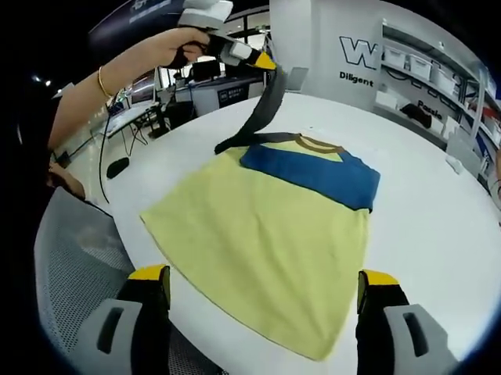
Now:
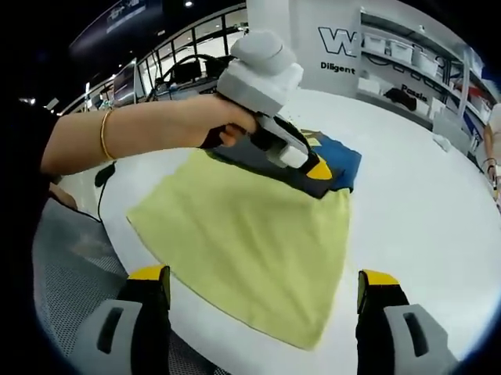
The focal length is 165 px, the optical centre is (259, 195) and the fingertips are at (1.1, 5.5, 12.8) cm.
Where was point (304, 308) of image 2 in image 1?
[317, 322]
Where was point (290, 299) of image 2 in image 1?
[305, 312]
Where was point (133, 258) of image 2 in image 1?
[143, 259]
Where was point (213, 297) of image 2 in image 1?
[228, 306]
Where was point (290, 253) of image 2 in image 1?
[308, 268]
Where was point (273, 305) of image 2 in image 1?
[287, 316]
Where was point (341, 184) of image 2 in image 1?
[361, 204]
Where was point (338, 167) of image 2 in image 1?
[358, 185]
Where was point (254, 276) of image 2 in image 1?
[270, 287]
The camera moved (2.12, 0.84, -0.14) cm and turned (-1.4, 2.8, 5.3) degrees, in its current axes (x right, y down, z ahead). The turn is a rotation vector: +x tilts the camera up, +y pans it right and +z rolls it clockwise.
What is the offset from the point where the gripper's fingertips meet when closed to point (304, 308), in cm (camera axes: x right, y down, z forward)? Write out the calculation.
Match in image 1: (317, 322)
Lens distortion: too large to triangulate
Depth ≈ 14.4 cm
Right of the camera ≈ 4.8 cm
Down from the camera ≈ 12.3 cm
Offset = (right, down, depth) − fingertips = (4.8, 12.3, 14.4) − (1.1, 5.5, 12.8) = (3.7, 6.8, 1.6) cm
Between the fingers? no
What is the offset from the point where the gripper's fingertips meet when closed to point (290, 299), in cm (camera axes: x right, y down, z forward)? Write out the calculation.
Match in image 1: (305, 312)
Lens distortion: too large to triangulate
Depth ≈ 15.3 cm
Right of the camera ≈ 3.4 cm
Down from the camera ≈ 11.4 cm
Offset = (right, down, depth) − fingertips = (3.4, 11.4, 15.3) − (1.1, 5.5, 12.8) = (2.3, 5.9, 2.5) cm
Between the fingers? no
